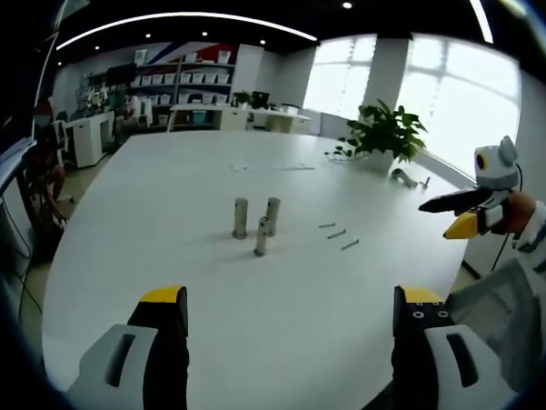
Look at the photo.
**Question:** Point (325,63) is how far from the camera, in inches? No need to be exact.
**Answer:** 124 inches

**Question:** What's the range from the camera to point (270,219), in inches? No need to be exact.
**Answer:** 12 inches

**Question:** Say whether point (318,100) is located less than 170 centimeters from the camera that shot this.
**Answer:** no

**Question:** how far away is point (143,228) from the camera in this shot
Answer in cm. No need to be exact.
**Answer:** 28 centimeters

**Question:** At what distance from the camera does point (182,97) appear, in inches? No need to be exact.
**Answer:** 156 inches

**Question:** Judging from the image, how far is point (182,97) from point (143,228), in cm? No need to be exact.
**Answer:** 507 centimeters

